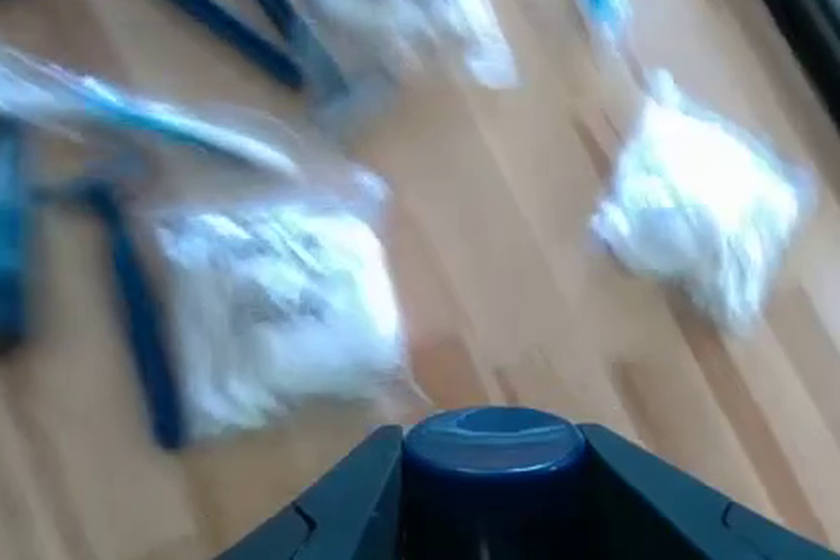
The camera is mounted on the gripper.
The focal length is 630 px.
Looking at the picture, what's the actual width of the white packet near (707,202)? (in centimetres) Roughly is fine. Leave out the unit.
9
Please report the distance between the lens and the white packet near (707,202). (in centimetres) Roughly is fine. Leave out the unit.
28
